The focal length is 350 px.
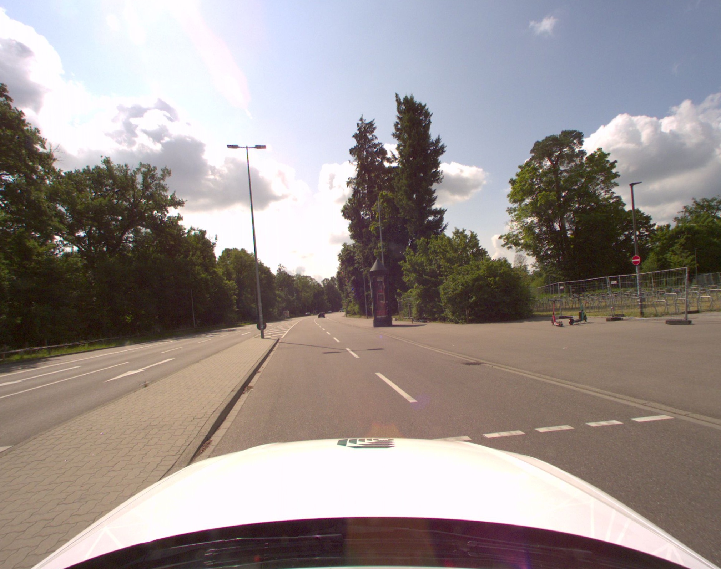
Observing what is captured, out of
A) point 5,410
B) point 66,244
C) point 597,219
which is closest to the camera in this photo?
point 5,410

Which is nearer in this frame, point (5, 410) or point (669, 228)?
point (5, 410)

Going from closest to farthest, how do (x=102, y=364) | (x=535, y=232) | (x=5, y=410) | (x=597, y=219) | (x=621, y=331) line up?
1. (x=5, y=410)
2. (x=621, y=331)
3. (x=102, y=364)
4. (x=597, y=219)
5. (x=535, y=232)

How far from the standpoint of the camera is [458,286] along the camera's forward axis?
22795mm

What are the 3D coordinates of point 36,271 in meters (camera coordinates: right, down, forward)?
(-27.88, -1.07, 30.06)

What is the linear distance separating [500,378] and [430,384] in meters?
1.56

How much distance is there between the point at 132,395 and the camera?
6770 mm

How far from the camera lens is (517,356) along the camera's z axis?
9.59m

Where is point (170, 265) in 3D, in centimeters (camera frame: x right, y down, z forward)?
(-2441, -230, 4495)

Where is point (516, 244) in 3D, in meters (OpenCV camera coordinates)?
(22.52, -5.58, 50.28)

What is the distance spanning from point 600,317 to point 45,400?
844 inches

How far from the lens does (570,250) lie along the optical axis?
41582mm

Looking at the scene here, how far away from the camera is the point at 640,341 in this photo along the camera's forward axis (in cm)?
994

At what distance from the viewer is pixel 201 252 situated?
161ft

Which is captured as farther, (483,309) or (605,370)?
(483,309)

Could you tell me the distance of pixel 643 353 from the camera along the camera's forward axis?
8241mm

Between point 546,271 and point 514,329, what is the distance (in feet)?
111

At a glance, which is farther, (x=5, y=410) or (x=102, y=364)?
(x=102, y=364)

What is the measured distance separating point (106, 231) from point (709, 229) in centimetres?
11118

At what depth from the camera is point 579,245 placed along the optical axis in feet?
134

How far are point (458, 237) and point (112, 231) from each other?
134 feet

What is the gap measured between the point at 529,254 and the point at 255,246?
143 feet

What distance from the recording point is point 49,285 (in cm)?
3153
